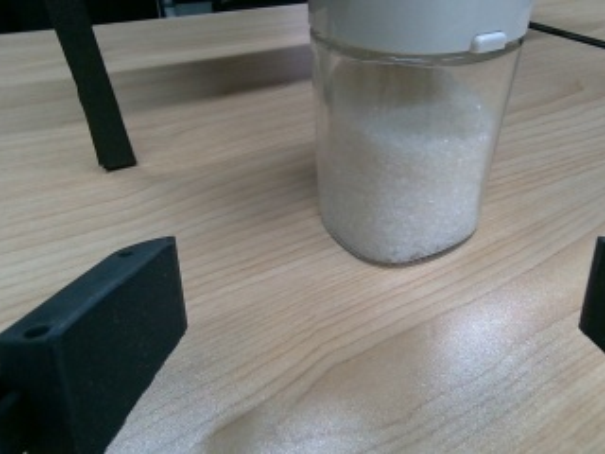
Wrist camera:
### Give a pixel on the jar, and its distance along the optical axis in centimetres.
(403,159), 16.8 centimeters

